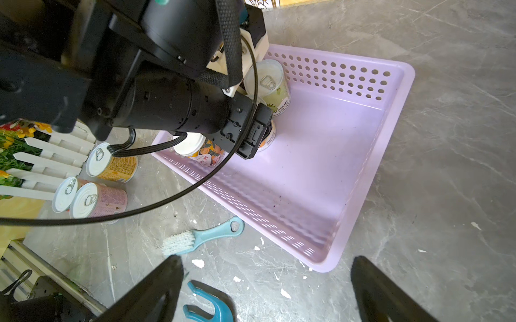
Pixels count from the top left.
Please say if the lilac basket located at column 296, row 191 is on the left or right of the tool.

Right

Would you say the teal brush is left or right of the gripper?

Left

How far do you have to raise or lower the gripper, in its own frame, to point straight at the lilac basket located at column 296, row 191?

Down: 8.8 centimeters

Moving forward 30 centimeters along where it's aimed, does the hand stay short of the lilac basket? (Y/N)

N

